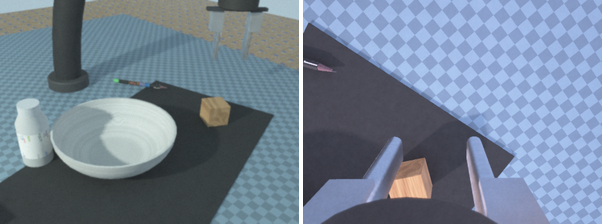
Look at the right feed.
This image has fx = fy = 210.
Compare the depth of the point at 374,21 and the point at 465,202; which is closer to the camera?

the point at 374,21

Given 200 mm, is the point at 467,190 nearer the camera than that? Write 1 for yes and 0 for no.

0

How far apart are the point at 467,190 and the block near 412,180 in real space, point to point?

82 mm

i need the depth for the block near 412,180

223 mm

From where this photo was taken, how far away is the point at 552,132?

256 mm

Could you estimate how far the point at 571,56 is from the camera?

235 mm

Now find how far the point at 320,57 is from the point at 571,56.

269 mm

